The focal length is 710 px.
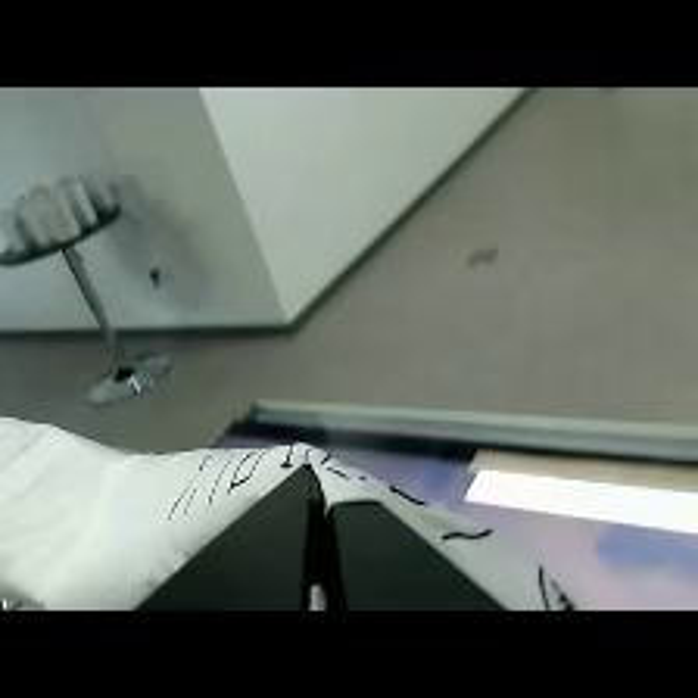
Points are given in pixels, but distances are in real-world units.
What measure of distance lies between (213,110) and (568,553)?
1522mm

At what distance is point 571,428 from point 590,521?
0.704ft

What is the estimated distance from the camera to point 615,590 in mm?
860

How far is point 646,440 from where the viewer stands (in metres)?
1.065

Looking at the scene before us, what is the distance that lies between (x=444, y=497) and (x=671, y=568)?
1.074ft

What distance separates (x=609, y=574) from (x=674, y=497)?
0.161 metres

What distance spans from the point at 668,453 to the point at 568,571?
10.52 inches

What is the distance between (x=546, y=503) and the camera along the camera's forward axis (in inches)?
39.99

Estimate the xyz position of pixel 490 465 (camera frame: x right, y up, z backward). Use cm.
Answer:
(29.6, -12.4, -112.9)

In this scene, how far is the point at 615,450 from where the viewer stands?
3.520ft

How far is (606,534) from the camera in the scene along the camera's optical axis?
93.5 centimetres

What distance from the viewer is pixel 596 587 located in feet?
2.857

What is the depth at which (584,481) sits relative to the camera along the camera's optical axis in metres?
1.031

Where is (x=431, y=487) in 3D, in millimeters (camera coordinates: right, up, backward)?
(202, -158, -1124)

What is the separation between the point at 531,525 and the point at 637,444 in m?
0.225

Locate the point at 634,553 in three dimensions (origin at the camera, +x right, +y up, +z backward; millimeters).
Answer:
(414, -207, -896)

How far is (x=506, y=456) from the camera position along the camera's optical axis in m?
1.135

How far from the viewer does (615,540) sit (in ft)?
3.020
